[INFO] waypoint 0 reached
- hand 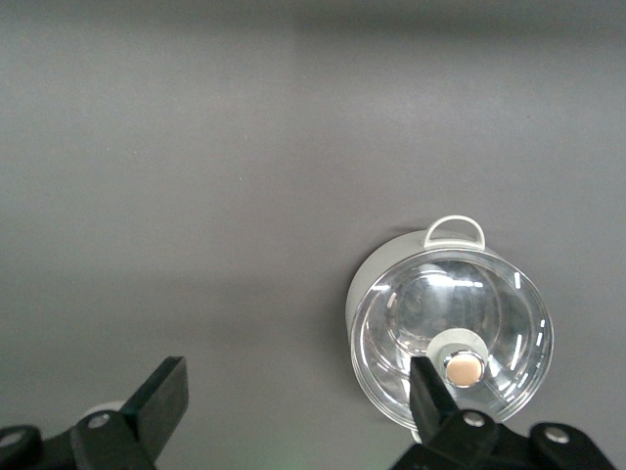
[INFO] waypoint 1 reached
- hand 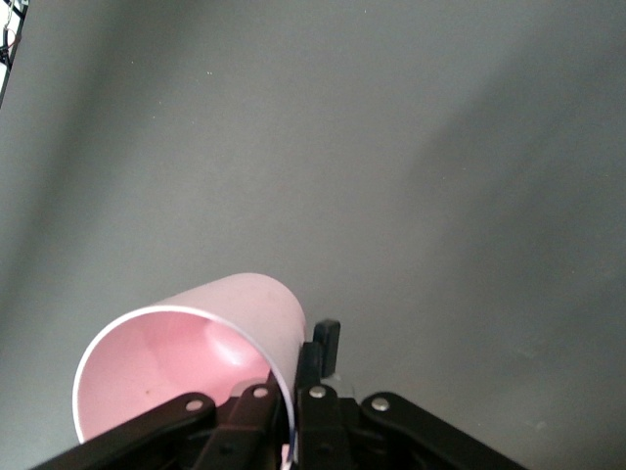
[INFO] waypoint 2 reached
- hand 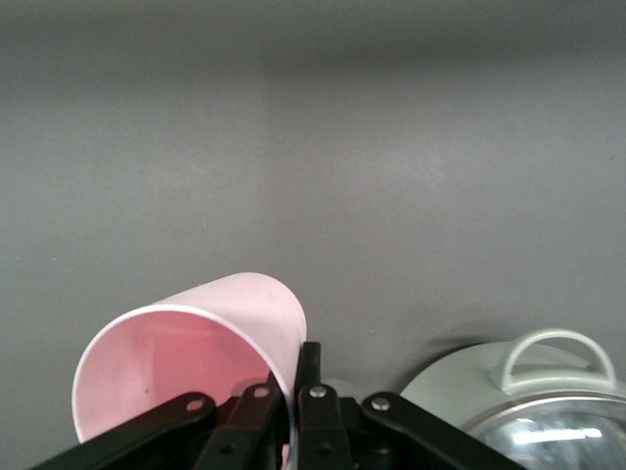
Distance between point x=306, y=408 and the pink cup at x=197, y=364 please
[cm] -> 10
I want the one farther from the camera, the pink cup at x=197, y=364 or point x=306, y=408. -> pink cup at x=197, y=364
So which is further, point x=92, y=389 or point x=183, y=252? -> point x=183, y=252
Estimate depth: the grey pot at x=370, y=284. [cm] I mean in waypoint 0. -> 46
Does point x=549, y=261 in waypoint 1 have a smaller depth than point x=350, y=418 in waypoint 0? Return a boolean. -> true
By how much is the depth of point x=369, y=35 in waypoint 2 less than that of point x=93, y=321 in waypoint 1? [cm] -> 30
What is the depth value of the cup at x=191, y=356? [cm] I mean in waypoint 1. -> 20
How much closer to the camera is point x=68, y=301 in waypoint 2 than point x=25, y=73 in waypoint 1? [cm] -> 12
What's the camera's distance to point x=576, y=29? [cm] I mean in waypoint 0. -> 50
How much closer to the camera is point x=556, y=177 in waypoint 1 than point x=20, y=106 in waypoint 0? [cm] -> 10
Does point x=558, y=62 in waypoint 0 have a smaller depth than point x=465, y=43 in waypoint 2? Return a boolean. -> false
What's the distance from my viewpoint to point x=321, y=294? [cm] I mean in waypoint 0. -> 59
